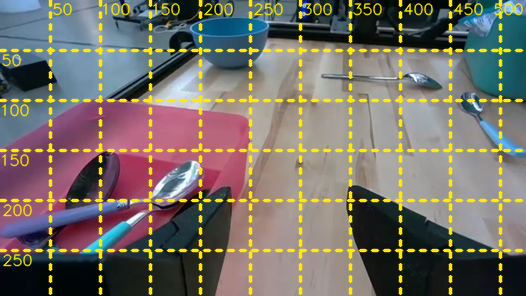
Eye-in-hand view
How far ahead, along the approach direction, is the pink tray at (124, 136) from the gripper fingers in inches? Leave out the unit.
7.4

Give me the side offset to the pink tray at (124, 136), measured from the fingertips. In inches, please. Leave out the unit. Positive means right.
-6.7

